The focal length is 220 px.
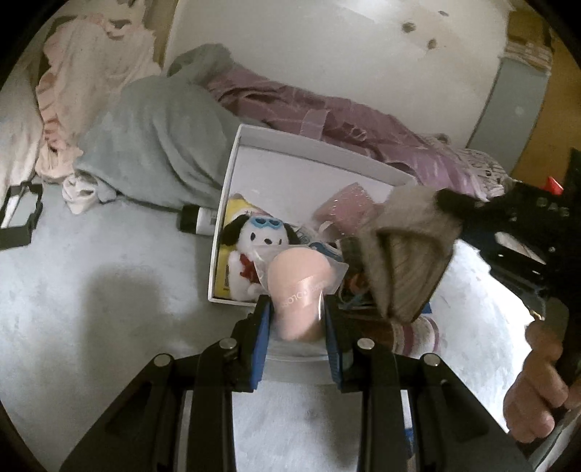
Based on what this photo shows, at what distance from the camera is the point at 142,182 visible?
0.745 feet

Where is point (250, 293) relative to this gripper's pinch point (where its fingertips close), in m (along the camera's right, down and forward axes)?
(-0.036, 0.006, 0.043)

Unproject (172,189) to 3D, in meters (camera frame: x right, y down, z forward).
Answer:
(-0.151, -0.066, 0.237)

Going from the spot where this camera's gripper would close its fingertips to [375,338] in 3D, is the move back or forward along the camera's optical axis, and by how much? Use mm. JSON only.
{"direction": "forward", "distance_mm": 34}

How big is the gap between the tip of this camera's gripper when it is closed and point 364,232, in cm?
7.8

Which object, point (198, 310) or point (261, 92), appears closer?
point (198, 310)

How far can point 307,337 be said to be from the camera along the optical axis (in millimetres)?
111

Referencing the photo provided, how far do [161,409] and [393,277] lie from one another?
155 mm

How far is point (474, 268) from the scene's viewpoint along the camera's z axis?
40.6 cm

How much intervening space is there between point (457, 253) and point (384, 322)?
1.290ft

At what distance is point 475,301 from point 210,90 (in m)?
0.774

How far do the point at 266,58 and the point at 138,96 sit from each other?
2.844ft

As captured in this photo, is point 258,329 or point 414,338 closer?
point 258,329

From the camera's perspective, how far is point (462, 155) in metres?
0.803

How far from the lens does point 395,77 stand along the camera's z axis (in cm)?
85.0

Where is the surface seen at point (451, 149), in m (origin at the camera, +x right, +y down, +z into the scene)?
(0.778, -0.471, 0.838)

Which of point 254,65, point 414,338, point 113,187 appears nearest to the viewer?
point 414,338

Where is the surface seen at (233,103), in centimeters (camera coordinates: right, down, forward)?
(-13.4, -30.1, 39.9)

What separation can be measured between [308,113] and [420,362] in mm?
321

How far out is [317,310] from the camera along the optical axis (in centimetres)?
11.8

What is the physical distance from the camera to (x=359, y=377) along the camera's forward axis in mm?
65

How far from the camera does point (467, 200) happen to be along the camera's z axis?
4.52 inches

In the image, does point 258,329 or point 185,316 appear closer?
point 258,329

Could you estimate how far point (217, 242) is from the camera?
19.2 centimetres

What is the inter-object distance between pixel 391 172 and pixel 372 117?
27.75 inches

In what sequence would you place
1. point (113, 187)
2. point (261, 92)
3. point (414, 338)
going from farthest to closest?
point (261, 92) → point (113, 187) → point (414, 338)

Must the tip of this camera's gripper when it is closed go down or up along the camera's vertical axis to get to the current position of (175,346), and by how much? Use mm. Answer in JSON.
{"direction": "down", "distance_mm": 54}
